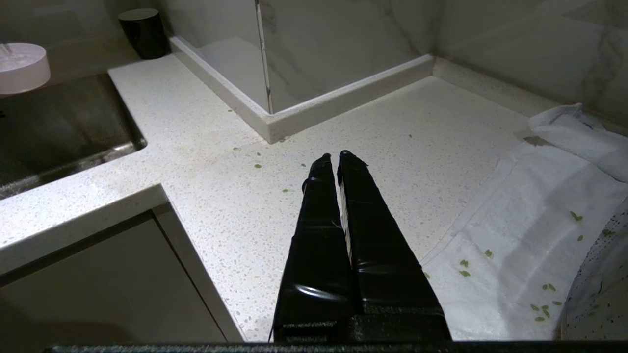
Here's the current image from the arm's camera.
(1) Give me the depth of the spot at pixel (379, 109).
Solution: 597 mm, roughly.
(2) Depth reading at the spot at pixel (333, 73)?
Solution: That's 543 mm.
(3) camera to the spot at pixel (541, 180) distance pls
Solution: About 433 mm from the camera.
(4) I'd like the distance from the camera to the spot at pixel (203, 118).
Solution: Close to 586 mm.
(5) Would you say the spot at pixel (393, 57) lies more than 400 mm from where the camera is?
Solution: yes
